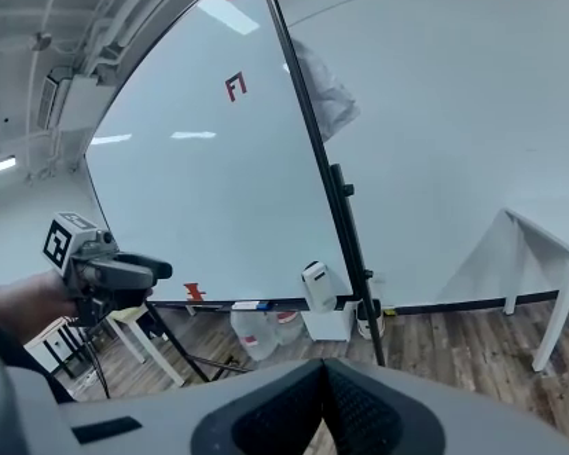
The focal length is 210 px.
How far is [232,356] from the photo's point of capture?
1504 mm

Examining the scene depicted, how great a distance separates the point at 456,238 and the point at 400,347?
0.811m

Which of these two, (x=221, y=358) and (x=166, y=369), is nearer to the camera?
(x=166, y=369)

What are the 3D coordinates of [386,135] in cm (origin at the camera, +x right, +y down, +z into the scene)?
(57.0, -55.4, 108.5)

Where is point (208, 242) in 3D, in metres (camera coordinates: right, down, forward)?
(-0.244, 0.044, 0.659)

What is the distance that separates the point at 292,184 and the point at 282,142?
0.311 feet

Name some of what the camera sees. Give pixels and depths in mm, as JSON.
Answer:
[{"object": "eraser", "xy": [318, 281], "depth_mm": 453}, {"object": "box", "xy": [329, 323], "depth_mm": 1348}]

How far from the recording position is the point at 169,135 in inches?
23.58

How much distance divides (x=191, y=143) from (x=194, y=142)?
0.013 m

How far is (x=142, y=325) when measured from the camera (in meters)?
2.178

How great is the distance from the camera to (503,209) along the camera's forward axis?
840mm

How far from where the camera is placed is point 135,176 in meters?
0.751

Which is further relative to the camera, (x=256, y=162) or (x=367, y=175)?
(x=367, y=175)

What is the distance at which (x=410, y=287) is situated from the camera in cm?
126.1

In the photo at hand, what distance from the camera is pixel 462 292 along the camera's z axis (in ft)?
3.530

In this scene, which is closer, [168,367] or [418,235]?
[418,235]

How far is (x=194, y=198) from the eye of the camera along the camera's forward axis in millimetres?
627

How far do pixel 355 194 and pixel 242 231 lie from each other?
91.7cm
